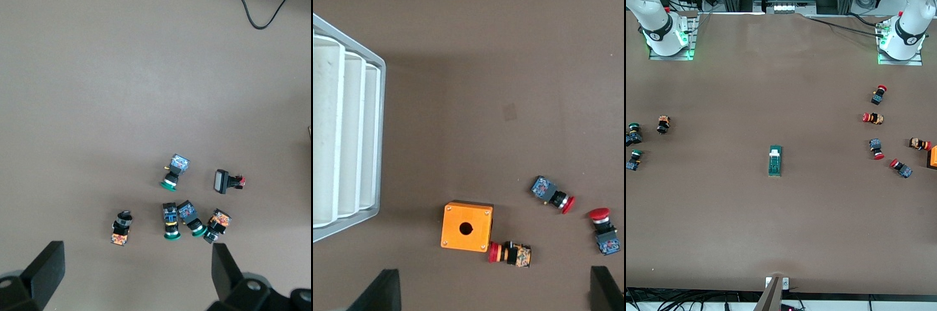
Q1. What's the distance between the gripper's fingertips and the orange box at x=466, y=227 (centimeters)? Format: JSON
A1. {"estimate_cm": 39.4}

